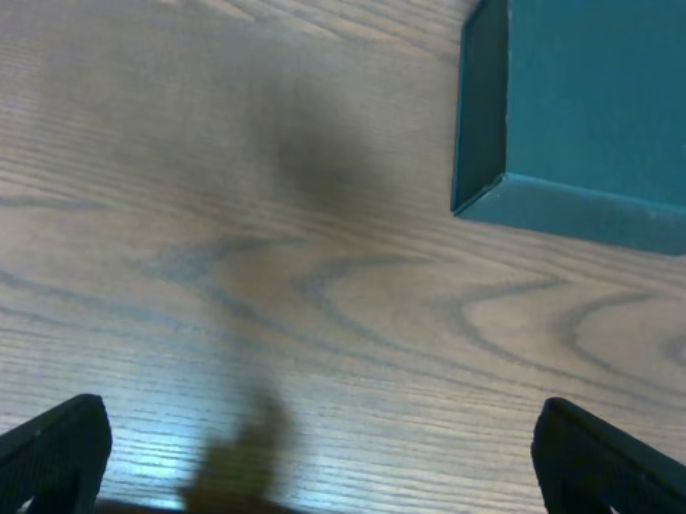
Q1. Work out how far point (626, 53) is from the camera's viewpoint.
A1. 341 mm

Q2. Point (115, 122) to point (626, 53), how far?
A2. 377 mm

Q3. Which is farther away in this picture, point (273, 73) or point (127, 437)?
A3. point (273, 73)

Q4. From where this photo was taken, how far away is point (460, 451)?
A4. 337 mm

